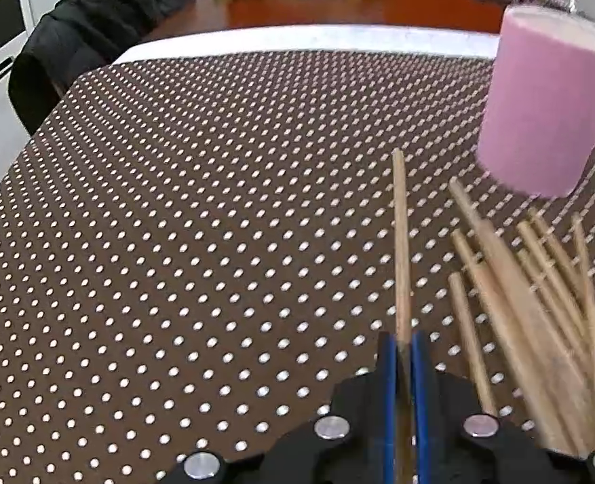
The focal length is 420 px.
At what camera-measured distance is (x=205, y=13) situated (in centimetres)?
57.3

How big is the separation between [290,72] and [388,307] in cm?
26.9

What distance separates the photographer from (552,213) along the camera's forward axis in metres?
0.224

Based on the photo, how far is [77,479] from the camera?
0.143m

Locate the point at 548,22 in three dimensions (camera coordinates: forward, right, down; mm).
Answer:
(188, 140, -132)

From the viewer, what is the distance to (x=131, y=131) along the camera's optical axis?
326 mm

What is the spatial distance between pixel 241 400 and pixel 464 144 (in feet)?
0.748

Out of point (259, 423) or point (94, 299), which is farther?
point (94, 299)

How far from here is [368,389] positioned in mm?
88

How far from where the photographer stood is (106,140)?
320 millimetres

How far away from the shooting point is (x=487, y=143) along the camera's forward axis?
0.249 metres

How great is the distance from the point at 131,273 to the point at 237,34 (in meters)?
0.360

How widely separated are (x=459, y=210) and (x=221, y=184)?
0.149 meters

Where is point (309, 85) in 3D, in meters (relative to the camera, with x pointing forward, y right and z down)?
(0.353, 0.006, -0.138)

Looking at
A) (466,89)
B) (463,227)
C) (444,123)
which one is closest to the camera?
(463,227)

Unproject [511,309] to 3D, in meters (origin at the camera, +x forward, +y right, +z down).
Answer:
(0.179, 0.101, 0.033)

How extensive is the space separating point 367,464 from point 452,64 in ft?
1.346

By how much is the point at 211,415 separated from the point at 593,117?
25.7 centimetres

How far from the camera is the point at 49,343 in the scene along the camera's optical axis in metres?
0.192

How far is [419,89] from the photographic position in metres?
0.341

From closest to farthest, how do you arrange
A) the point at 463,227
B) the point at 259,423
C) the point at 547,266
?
the point at 259,423 → the point at 547,266 → the point at 463,227

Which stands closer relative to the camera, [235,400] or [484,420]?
[484,420]
